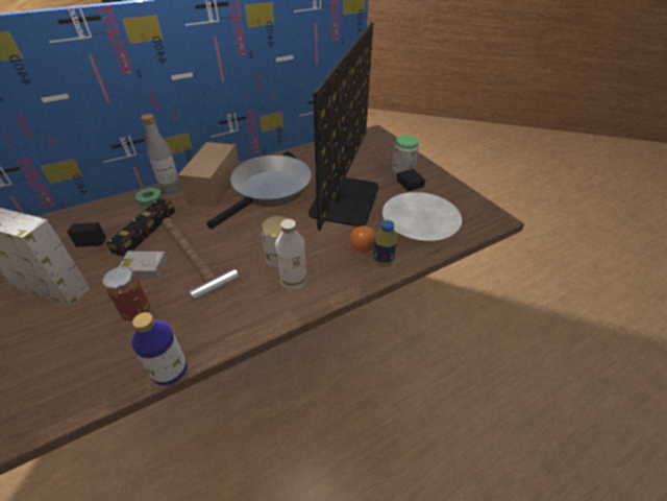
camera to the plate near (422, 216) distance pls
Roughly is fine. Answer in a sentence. Seen from the camera, the plate near (422, 216) lies at a depth of 109cm.
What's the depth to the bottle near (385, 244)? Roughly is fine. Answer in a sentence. From where the picture was taken, the bottle near (385, 244) is about 90cm away.
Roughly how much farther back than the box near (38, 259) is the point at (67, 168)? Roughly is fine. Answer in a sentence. The offset in depth of the point at (67, 168) relative to the box near (38, 259) is 42cm.
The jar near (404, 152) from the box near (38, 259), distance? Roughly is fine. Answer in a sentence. A string stretched from the jar near (404, 152) to the box near (38, 259) would measure 96cm.
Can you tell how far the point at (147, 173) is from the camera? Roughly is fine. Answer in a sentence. The picture puts the point at (147, 173) at a depth of 131cm.
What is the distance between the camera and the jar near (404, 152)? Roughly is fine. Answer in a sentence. The z-distance from the camera to the jar near (404, 152) is 119cm.
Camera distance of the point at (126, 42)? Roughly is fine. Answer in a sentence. The point at (126, 42) lies at roughly 106cm from the camera.
